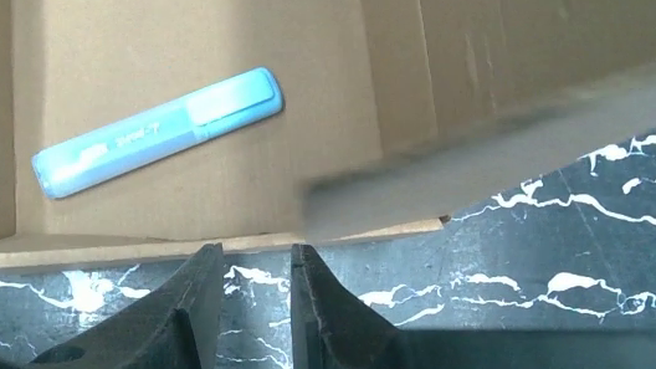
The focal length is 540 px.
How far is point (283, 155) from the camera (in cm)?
26.9
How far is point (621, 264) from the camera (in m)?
0.28
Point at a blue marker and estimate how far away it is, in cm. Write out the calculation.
Pixel: (239, 101)
Endpoints: (39, 179), (277, 85)
Size in the image = √((277 - 39)² + (179 - 85)²) = 256 px
Actual size ≈ 11.7 cm
Depth = focal length × actual size / size in the image = 540 × 11.7 / 256 = 24.7 cm
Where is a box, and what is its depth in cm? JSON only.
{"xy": [380, 13], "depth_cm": 26.1}
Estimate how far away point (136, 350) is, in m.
0.07
